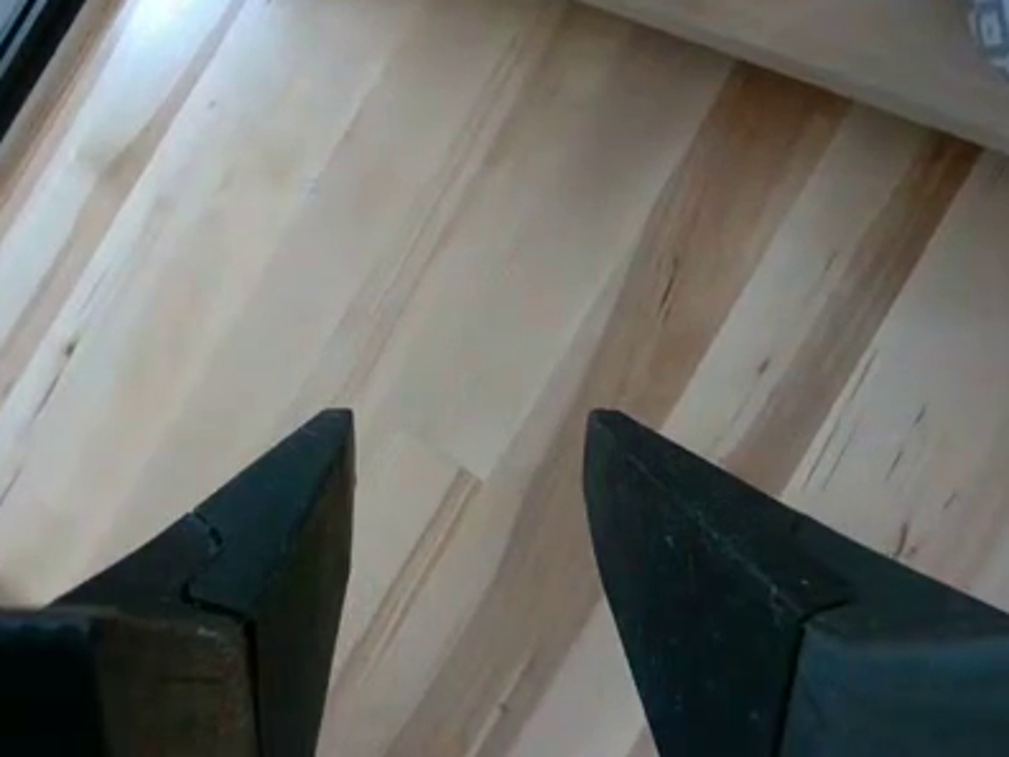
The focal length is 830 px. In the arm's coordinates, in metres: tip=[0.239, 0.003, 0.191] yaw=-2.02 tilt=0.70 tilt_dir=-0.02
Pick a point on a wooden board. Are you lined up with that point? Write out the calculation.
Wooden board: pixel (380, 187)
Going straight down, the gripper lands at: (628, 506)
Gap right in the image: about -0.094 m
Gap up in the image: about 0.135 m
Image right, in the arm's axes = (cos(yaw), sin(yaw)) = (cos(-2.02), sin(-2.02)) = (-0.434, -0.901)
Image up, in the arm's axes = (-sin(yaw), cos(yaw)) = (0.901, -0.434)
Move = gap right * image right + gap up * image up = -0.094 * (-0.434, -0.901) + 0.135 * (0.901, -0.434) = (0.162, 0.026) m
Goal = tip + move = (0.239, 0.003) + (0.162, 0.026) = (0.401, 0.029) m
Distance to move = sqrt(0.162^2 + 0.026^2) = 0.164 m
Lined up (within 0.02 m)? 0.164 >= 0.02, so no
